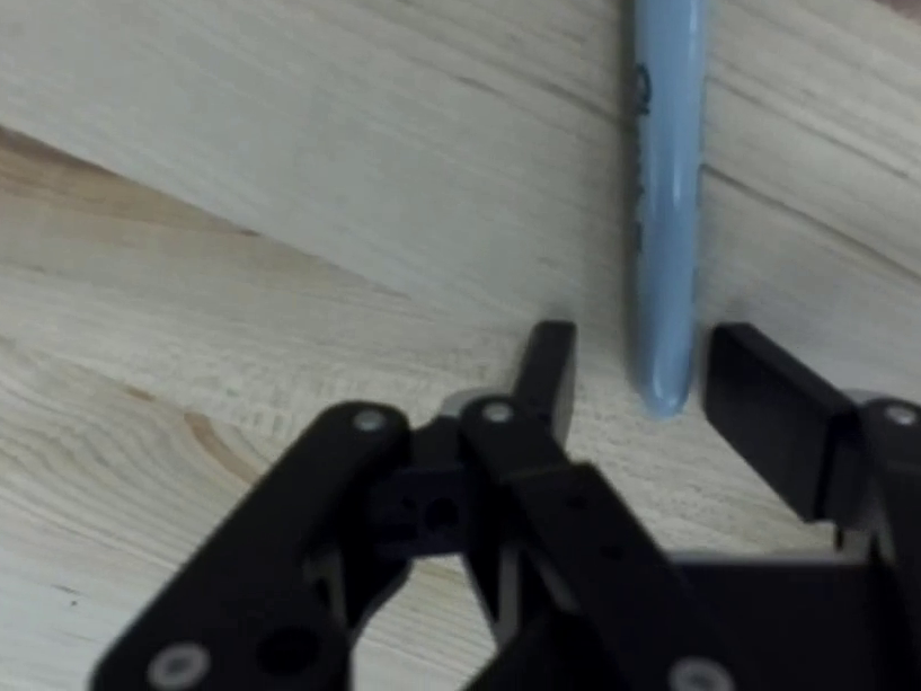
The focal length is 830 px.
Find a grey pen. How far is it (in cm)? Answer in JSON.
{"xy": [669, 162], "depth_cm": 14.3}
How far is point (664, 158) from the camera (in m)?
0.143
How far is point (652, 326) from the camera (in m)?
0.156
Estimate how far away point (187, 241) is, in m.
0.160
